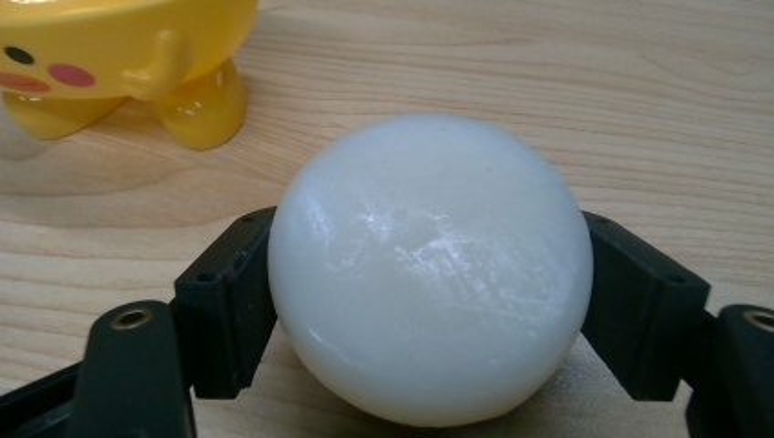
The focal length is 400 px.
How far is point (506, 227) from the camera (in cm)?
7.2
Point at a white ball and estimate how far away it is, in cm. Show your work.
Pixel: (431, 245)
Edge pixels: (269, 271), (590, 271)
Apparent size = 590 - 269 = 321 px
Real size ≈ 6.1 cm
Distance from the camera = focal length × real size / apparent size = 400 × 6.1 / 321 = 7.6 cm
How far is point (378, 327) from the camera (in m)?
0.067
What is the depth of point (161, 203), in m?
0.133
